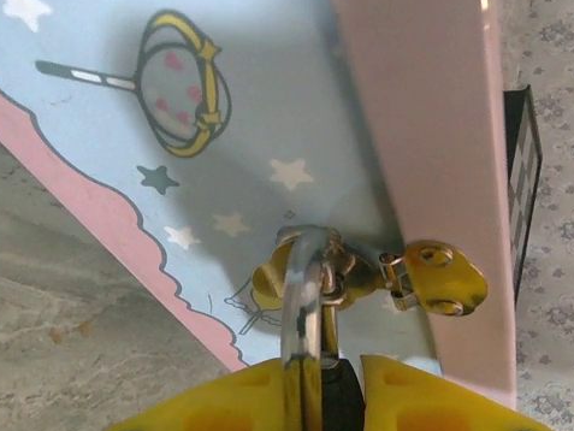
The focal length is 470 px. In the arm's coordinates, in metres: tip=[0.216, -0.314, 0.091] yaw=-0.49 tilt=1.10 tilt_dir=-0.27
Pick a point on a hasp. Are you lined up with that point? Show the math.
Hasp: at (437, 278)
Going straight down, the gripper lands at: (69, 299)
Gap right in the picture: about 0.007 m
Gap up in the picture: about 0.023 m
Picture right, in the arm's axes = (cos(yaw), sin(yaw)) = (cos(-0.49), sin(-0.49)) = (0.882, -0.471)
Picture up, in the arm's axes = (-sin(yaw), cos(yaw)) = (0.471, 0.882)
Move = gap right * picture right + gap up * picture up = 0.007 * (0.882, -0.471) + 0.023 * (0.471, 0.882) = (0.017, 0.017) m
Target = tip + move = (0.216, -0.314) + (0.017, 0.017) = (0.233, -0.297) m
Length of the move = sqrt(0.017^2 + 0.017^2) = 0.024 m
Lined up (within 0.02 m)? 0.024 >= 0.02, so no
